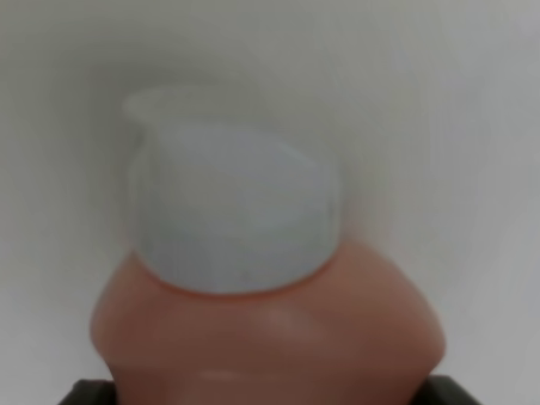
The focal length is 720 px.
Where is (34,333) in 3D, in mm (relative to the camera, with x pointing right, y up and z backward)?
(-44, -24, -133)

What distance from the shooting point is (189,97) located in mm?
117

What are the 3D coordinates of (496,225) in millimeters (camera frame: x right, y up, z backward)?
(41, -4, -134)

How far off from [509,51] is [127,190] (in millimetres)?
66

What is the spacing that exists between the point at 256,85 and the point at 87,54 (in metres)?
0.027

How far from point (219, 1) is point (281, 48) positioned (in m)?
0.012

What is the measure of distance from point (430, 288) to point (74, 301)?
2.62 inches

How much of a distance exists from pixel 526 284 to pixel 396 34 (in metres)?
0.057

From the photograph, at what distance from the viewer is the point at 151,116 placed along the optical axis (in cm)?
11.7

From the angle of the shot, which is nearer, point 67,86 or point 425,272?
point 67,86

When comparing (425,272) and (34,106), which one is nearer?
(34,106)

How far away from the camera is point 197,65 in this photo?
11.5cm

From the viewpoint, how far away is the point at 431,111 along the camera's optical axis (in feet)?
0.403

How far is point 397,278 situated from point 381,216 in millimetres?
13

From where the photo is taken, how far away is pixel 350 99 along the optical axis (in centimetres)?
12.0

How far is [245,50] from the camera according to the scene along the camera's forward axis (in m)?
0.114

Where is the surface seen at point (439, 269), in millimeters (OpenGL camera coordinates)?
(32, -13, -138)

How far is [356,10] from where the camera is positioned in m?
0.113

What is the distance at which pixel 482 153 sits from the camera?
0.127 meters

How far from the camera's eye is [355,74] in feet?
0.388
